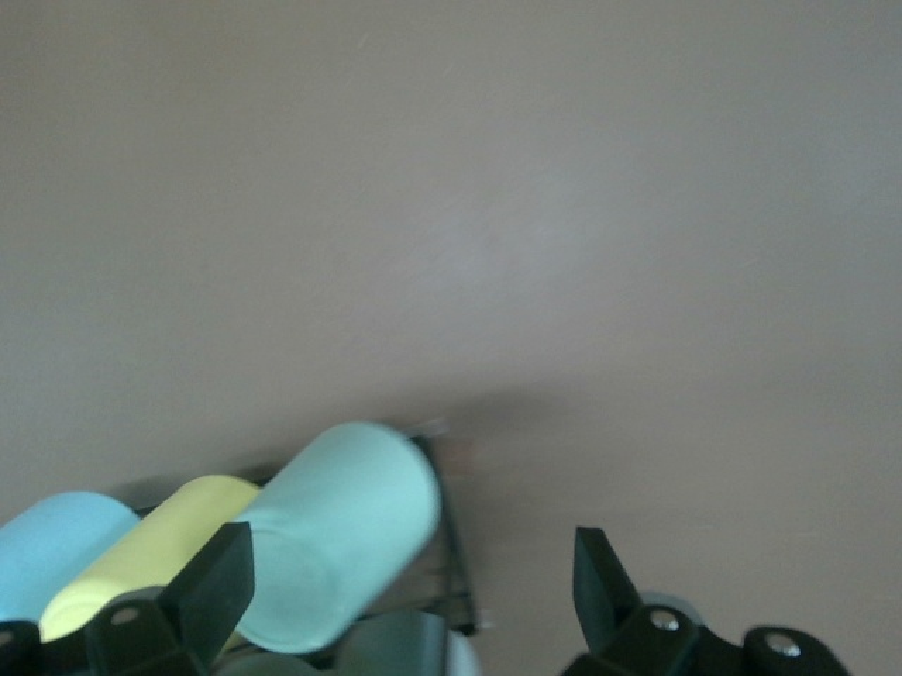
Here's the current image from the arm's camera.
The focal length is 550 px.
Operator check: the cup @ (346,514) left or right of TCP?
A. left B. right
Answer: A.
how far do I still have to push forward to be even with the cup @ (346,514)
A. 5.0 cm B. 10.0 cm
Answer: A.
